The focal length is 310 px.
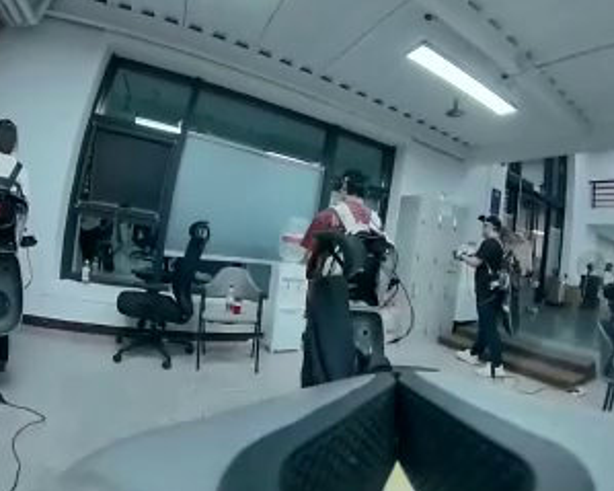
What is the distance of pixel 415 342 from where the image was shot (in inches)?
138.12

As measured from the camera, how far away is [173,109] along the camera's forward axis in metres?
3.066

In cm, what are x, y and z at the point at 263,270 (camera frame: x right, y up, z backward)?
(-48.8, -27.9, -357.7)

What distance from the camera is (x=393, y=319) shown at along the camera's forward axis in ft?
11.196

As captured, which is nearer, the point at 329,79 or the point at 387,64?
the point at 387,64

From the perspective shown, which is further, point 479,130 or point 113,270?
point 479,130

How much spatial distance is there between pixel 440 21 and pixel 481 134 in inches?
89.66

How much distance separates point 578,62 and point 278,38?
8.653ft

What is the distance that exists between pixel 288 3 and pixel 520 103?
246.8 cm

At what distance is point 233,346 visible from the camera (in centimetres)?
299.0

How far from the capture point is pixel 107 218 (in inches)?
115.11

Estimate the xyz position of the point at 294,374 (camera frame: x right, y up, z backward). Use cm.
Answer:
(-12.7, -106.5, -253.0)

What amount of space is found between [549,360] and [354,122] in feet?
11.475

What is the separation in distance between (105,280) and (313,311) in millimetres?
2893

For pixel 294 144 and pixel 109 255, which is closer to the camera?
pixel 109 255

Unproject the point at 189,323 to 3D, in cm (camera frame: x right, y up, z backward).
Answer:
(-110.0, -72.5, -291.7)

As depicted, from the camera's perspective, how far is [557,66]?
1760mm

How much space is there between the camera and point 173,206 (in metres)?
3.136

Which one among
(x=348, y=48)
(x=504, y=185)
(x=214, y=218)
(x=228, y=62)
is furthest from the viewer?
(x=504, y=185)

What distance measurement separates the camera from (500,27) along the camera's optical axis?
161.8 centimetres

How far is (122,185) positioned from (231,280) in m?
1.460

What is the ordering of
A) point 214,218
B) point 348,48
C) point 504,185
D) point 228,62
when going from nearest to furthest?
1. point 348,48
2. point 228,62
3. point 214,218
4. point 504,185

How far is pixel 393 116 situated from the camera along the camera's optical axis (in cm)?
351.1
